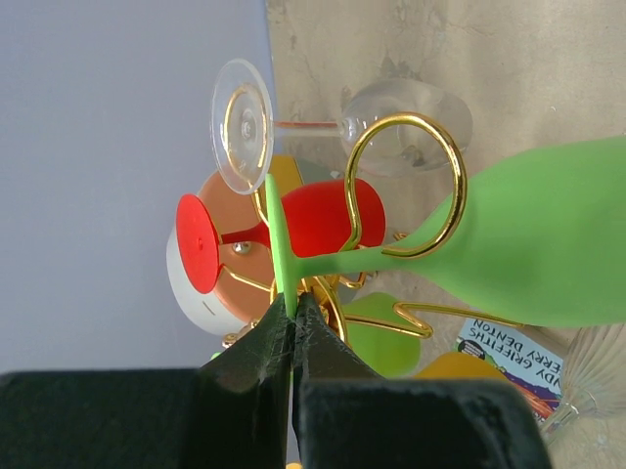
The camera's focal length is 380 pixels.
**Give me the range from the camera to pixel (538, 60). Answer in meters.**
0.356m

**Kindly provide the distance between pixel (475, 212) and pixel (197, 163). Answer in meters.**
0.581m

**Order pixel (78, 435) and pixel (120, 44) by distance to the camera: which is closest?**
pixel (78, 435)

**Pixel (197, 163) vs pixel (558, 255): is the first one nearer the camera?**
no

